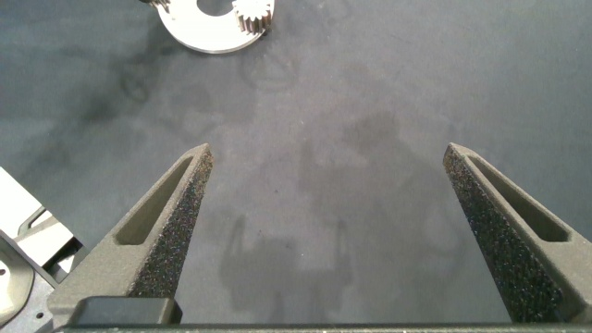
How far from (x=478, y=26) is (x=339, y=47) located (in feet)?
0.603

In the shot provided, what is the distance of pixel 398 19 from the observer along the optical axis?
1.230 feet

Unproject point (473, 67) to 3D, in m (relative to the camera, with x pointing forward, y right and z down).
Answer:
(0.366, 0.212, -0.122)

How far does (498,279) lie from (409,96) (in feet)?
0.971

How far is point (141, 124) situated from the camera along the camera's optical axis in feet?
1.077

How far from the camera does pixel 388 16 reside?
376 millimetres

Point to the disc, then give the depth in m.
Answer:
(208, 33), 0.350 m

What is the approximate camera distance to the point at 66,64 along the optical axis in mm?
339

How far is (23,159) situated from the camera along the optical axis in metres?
0.314

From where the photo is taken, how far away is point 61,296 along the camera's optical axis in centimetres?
6.6

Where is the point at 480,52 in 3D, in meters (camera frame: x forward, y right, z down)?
(0.371, 0.225, -0.143)

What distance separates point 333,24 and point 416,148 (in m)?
0.182

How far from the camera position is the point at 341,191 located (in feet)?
1.063

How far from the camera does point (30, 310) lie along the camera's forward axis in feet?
1.094

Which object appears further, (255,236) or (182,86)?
(182,86)

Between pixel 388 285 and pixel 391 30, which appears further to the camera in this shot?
pixel 391 30

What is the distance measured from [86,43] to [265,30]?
0.209m
